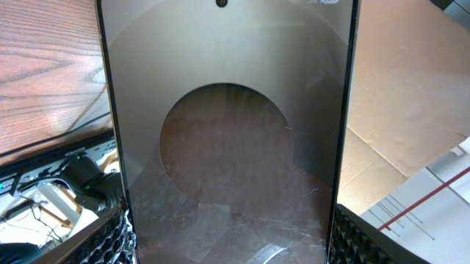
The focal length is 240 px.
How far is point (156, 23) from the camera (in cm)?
7.5
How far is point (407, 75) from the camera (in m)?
0.721
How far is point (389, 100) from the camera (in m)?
0.753
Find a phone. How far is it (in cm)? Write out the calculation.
Location: (229, 69)
Opposite edges: (114, 132), (344, 132)
Span in pixels = 344 - 114 = 230 px
Actual span ≈ 8.1 cm
Distance = focal length · actual span / span in pixels = 240 · 8.1 / 230 = 8.5 cm
